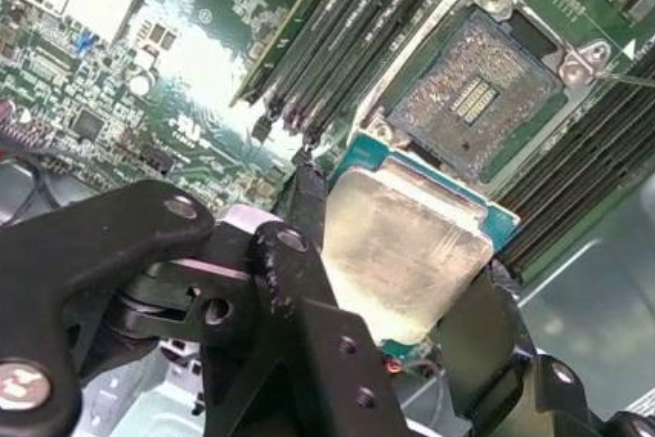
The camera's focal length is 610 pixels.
Question: I want a half-size crop that excludes the whole dark socket. Which half do I discard, right or left?
Answer: right

Question: A scanner reads this picture one horizontal line at a time, beginning with the bottom line. Which of the cpu or the whole dark socket does it reach first?
Answer: the cpu

